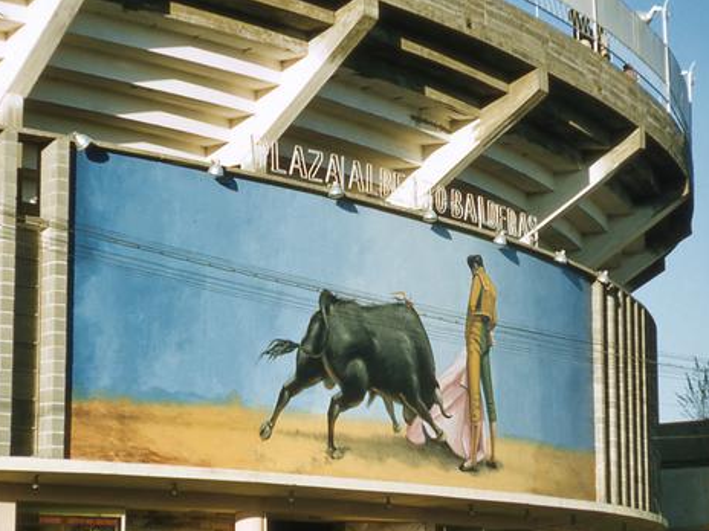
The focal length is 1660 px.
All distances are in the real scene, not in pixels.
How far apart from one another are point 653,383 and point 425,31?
526 inches

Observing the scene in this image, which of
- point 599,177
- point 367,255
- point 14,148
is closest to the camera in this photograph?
point 14,148

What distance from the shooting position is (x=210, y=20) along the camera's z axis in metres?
27.2

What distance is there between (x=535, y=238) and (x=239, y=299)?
905 centimetres

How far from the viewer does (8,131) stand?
24.1m

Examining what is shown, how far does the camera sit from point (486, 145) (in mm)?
31606

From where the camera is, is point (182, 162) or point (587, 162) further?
point (587, 162)

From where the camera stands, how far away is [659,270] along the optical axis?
47.8 meters

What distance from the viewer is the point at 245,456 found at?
85.3 feet

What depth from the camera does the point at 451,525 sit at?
32.0 m

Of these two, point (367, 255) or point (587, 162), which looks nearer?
point (367, 255)

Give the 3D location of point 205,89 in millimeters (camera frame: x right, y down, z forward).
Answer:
(-2565, -3037, 28606)

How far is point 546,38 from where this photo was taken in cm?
3153

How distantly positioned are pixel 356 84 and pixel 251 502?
7.90 meters

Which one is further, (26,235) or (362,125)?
(362,125)

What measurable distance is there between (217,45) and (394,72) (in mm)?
3673

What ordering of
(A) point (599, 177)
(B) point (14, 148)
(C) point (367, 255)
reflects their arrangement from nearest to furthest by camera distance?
(B) point (14, 148) < (C) point (367, 255) < (A) point (599, 177)

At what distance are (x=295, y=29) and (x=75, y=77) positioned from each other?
153 inches

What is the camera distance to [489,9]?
30.2 meters

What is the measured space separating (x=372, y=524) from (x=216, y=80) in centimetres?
887

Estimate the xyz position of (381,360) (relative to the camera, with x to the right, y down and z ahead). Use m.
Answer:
(0.46, 1.65, 28.57)

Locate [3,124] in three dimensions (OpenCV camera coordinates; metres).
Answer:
(-5.12, -2.06, 24.19)

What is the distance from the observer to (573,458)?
108ft
